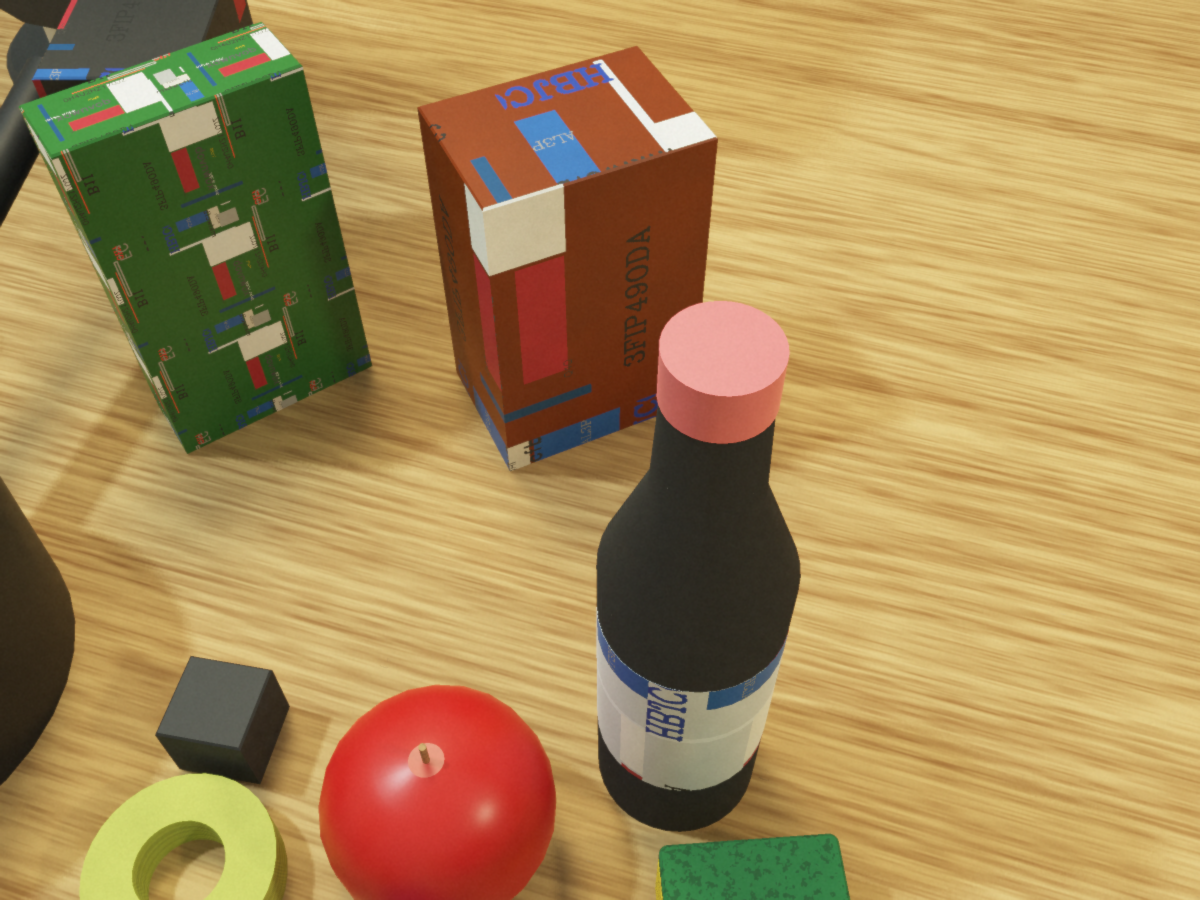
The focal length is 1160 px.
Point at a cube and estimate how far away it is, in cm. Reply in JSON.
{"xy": [224, 719], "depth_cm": 42.5}
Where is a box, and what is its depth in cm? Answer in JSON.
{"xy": [567, 243], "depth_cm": 44.4}
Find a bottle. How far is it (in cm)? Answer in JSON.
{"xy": [697, 578], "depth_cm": 30.9}
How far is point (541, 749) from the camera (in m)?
0.399
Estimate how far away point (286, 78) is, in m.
0.441
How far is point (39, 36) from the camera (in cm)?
69.1
